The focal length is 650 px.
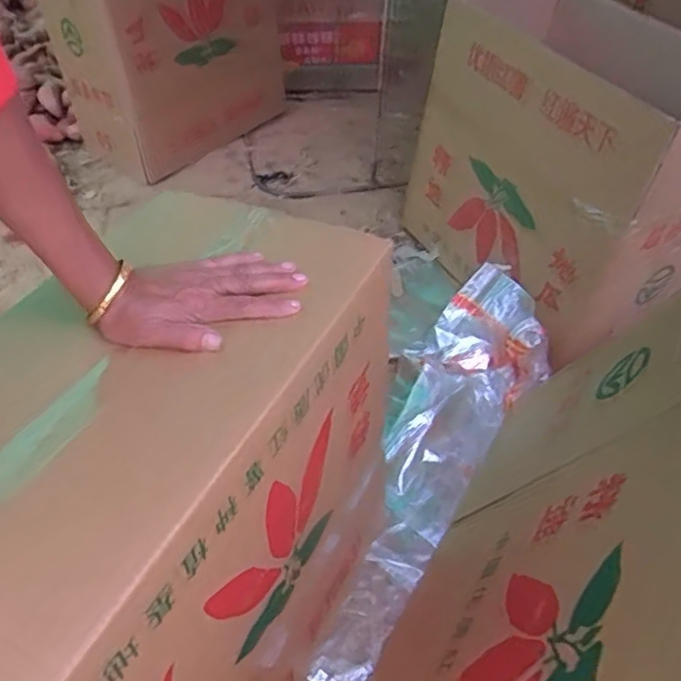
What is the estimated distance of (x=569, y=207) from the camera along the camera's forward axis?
1.00 meters

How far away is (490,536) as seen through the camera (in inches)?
33.81

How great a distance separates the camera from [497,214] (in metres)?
1.14

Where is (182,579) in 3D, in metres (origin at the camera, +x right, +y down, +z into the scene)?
(-0.103, 0.155, 0.415)

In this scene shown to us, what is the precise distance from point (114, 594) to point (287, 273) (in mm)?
307

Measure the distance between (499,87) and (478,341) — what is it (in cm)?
40.6

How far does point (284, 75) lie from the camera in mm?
1783

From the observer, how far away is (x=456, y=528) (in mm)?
905

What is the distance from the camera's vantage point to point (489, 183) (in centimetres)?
112.6

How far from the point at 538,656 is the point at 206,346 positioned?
357 mm

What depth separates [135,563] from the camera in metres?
0.38

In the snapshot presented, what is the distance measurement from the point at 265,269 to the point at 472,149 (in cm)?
67.0

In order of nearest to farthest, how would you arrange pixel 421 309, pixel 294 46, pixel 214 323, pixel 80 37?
pixel 214 323 → pixel 421 309 → pixel 80 37 → pixel 294 46

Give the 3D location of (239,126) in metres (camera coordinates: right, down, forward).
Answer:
(-0.255, -0.538, 1.617)

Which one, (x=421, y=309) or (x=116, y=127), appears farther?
(x=116, y=127)

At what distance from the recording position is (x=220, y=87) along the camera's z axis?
5.107 ft

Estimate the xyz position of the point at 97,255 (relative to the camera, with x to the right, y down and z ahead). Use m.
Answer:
(-0.193, -0.067, 0.505)

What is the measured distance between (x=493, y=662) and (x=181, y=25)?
1.39m

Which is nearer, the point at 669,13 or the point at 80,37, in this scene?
the point at 669,13

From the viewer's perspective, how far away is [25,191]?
44.1 centimetres

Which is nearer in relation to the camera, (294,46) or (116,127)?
(116,127)

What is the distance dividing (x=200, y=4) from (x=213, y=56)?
10.9 centimetres

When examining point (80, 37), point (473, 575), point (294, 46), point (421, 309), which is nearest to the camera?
point (473, 575)
